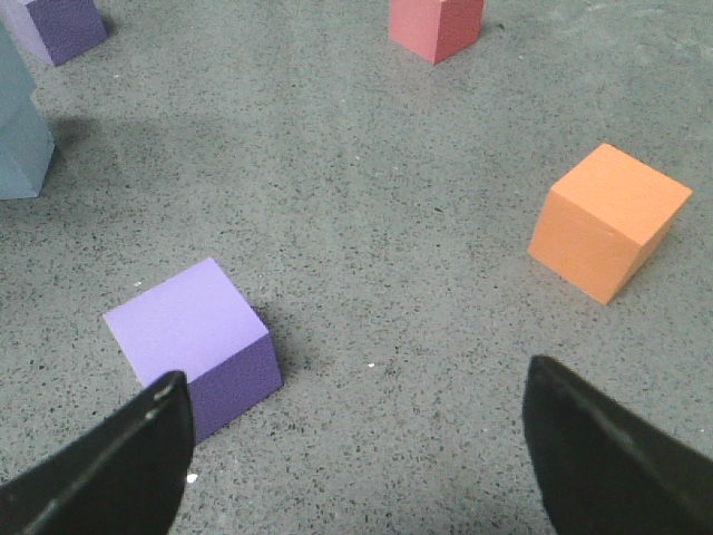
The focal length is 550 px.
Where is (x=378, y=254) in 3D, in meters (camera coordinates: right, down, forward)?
(0.017, 0.000, 0.374)

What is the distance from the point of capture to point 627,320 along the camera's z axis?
0.342 m

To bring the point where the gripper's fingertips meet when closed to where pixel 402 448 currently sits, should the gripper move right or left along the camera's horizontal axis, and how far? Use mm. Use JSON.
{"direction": "right", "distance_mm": 23}

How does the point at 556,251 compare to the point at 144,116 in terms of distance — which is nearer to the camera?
the point at 556,251

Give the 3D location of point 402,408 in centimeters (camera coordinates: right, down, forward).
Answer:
(2.8, 8.6, 30.8)

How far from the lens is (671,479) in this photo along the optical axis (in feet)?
0.229

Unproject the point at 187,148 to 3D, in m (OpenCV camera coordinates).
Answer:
(-0.132, -0.084, 0.440)

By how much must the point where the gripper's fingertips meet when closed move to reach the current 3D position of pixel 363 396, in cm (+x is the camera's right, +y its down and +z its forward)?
(0.3, 4.8, 19.5)

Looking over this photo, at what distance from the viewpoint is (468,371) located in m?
0.321

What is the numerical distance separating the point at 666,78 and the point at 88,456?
1.834 feet

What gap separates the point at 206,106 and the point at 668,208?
14.10 inches

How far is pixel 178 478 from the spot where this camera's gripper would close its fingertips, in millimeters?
39

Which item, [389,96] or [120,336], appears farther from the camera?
[389,96]

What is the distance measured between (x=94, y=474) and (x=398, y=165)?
373 mm

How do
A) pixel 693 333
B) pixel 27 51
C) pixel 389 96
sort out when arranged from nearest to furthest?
pixel 693 333 < pixel 389 96 < pixel 27 51

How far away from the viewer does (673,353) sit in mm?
328

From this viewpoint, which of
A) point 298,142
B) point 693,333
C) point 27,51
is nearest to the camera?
point 693,333

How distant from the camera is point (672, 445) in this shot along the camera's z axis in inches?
3.11

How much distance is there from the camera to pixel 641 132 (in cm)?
45.3

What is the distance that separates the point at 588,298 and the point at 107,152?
14.60 inches

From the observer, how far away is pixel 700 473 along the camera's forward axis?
0.071 m

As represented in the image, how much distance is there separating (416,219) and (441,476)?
0.583ft

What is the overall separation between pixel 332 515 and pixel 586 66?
0.444 metres

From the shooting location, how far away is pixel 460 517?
0.274m

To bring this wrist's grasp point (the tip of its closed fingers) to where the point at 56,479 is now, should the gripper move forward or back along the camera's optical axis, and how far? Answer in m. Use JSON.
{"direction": "back", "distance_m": 0.042}

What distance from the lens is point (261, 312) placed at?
34.6cm
